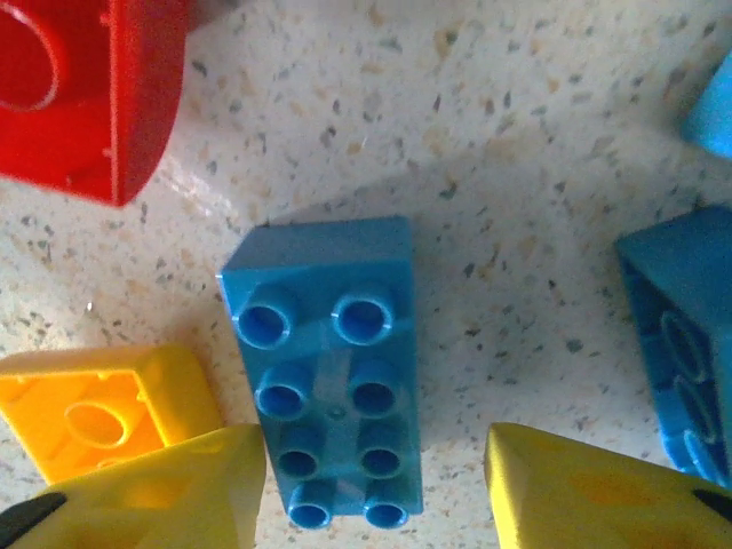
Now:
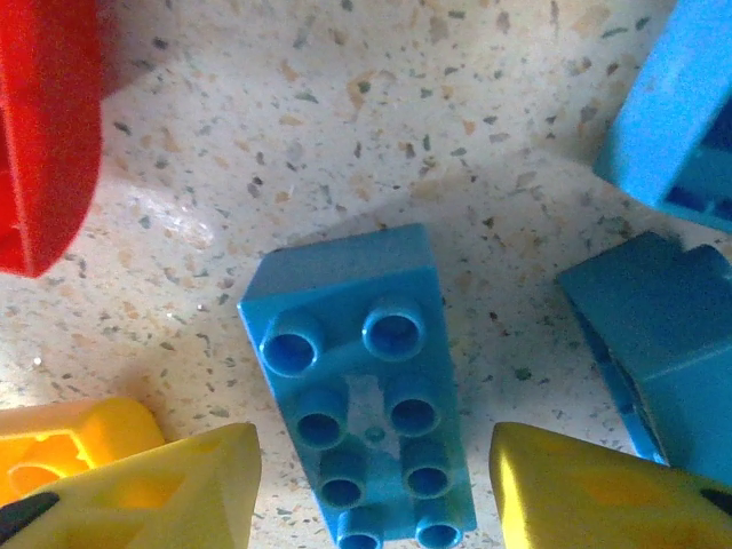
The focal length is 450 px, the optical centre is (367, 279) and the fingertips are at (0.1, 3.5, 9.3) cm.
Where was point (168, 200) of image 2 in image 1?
[238, 146]
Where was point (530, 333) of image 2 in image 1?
[586, 304]
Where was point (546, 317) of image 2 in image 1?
[605, 287]
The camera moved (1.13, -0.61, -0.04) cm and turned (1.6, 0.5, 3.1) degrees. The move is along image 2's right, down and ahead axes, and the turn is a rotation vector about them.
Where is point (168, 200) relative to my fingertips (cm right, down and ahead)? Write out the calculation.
Same point in image 1: (238, 146)
Lens distortion: small
Corrected for the turn = (238, 146) rotated by (-1.6, -0.5, -3.1) degrees = (228, 166)
Shift in x = 228 - 168 = 60 px
Pixels from centre = 228 - 367 = -139 px
Depth = (focal length × move right - pixels from centre × move ahead) / shift = (450 × 1.13 - (-139) × (-0.04)) / 60 = (508.5 - 5.56) / 60 = 502.94 / 60 = 8.4 cm
Right of the camera = (x - centre x) × depth / focal length = (168 - 367) × 8.4 / 450 = -3.7 cm
Down from the camera = (y - centre y) × depth / focal length = (200 - 279) × 8.4 / 450 = -1.5 cm
Offset = (right, down, depth) - fingertips = (-3.7, -1.5, 8.4) - (0.1, 3.5, 9.3) = (-3.8, -5.0, -0.9) cm
Would the fingertips close on that exact spot? no
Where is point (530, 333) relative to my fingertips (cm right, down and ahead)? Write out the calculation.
Same point in image 1: (586, 304)
Lens distortion: small
Corrected for the turn = (586, 304) rotated by (-1.6, -0.5, -3.1) degrees = (583, 305)
Shift in x = 583 - 530 = 53 px
Pixels from centre = 583 - 367 = 216 px
Depth = (focal length × move right - pixels from centre × move ahead) / shift = (450 × 1.13 - 216 × (-0.04)) / 53 = (508.5 - (-8.64)) / 53 = 517.14 / 53 = 9.8 cm
Right of the camera = (x - centre x) × depth / focal length = (530 - 367) × 9.8 / 450 = 3.5 cm
Down from the camera = (y - centre y) × depth / focal length = (333 - 279) × 9.8 / 450 = 1.2 cm
Offset = (right, down, depth) - fingertips = (3.5, 1.2, 9.8) - (0.1, 3.5, 9.3) = (3.4, -2.3, 0.5) cm
Would the fingertips close on that exact spot? maybe
